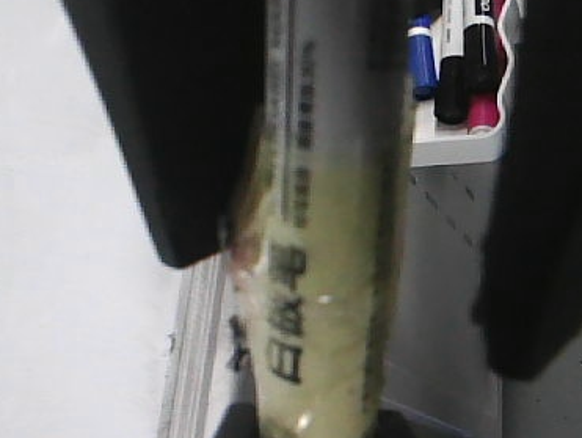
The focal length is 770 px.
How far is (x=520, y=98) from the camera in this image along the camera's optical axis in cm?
6.9

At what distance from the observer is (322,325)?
9.6 cm

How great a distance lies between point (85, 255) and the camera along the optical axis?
0.684ft

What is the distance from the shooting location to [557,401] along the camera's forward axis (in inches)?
38.93

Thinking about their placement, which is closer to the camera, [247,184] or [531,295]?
[531,295]

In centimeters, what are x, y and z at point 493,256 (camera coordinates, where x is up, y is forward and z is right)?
(-0.4, 7.9, 2.1)

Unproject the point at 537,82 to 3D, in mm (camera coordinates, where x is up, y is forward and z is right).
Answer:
(12, 67, 21)

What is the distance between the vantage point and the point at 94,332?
0.203 metres

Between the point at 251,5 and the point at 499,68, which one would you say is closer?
the point at 251,5

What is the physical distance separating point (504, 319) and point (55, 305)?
14.6cm

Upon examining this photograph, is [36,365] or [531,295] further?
[36,365]

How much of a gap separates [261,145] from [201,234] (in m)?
0.018

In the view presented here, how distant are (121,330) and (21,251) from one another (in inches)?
1.29

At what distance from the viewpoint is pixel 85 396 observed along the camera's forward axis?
19.7 centimetres

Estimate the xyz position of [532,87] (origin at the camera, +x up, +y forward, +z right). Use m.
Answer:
(0.011, 0.068, 0.021)

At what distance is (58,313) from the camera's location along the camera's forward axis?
202mm

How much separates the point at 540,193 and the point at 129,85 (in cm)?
5.0

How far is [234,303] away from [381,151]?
0.125 meters

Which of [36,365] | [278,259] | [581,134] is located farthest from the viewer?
[36,365]

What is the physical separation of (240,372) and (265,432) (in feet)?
0.343

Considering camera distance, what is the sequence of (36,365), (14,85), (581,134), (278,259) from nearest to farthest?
(581,134), (278,259), (36,365), (14,85)

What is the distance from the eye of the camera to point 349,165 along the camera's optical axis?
9.1 cm

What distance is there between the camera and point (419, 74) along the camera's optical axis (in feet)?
1.308
